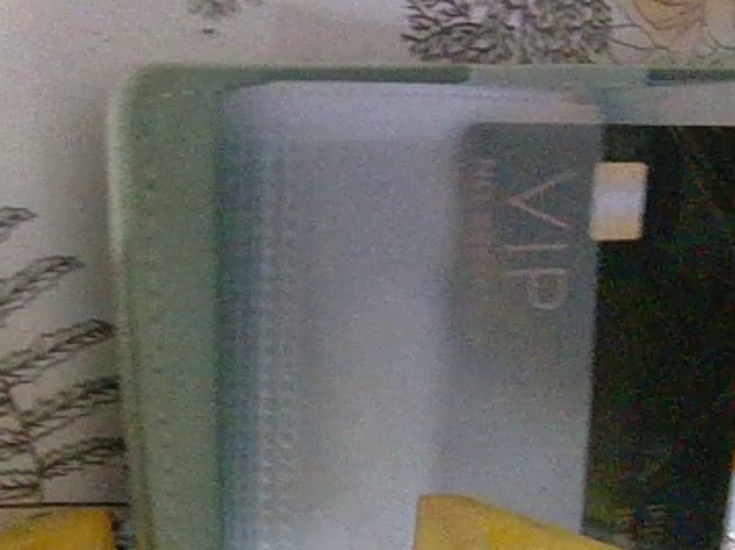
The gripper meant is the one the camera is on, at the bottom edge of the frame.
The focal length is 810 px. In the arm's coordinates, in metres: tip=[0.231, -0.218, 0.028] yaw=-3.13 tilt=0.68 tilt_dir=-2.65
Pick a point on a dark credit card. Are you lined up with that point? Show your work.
Dark credit card: pixel (676, 349)
Spot straight below the gripper: (245, 526)
Offset right in the picture ≈ 0.074 m
Offset up in the picture ≈ 0.011 m
Picture right, in the arm's axes = (cos(yaw), sin(yaw)) = (cos(-3.13), sin(-3.13)) = (-1.000, -0.012)
Picture up, in the arm's axes = (-sin(yaw), cos(yaw)) = (0.012, -1.000)
Move = offset right × picture right + offset up × picture up = 0.074 × (-1.000, -0.012) + 0.011 × (0.012, -1.000) = (-0.074, -0.012) m
Goal = tip + move = (0.231, -0.218) + (-0.074, -0.012) = (0.157, -0.230) m
Distance to move = √((-0.074)² + (-0.012)²) = 0.075 m
Lined up (within 0.02 m)? 0.075 ≥ 0.02, so no
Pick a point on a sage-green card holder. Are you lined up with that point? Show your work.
Sage-green card holder: pixel (165, 371)
Spot straight below the gripper: (245, 526)
Offset right in the picture ≈ -0.009 m
Offset up in the picture ≈ 0.020 m
Picture right, in the arm's axes = (cos(yaw), sin(yaw)) = (cos(-3.13), sin(-3.13)) = (-1.000, -0.012)
Picture up, in the arm's axes = (-sin(yaw), cos(yaw)) = (0.012, -1.000)
Move = offset right × picture right + offset up × picture up = -0.009 × (-1.000, -0.012) + 0.020 × (0.012, -1.000) = (0.009, -0.020) m
Goal = tip + move = (0.231, -0.218) + (0.009, -0.020) = (0.240, -0.238) m
Distance to move = √(0.009² + (-0.020)²) = 0.022 m
Lined up (within 0.02 m)? 0.022 ≥ 0.02, so no
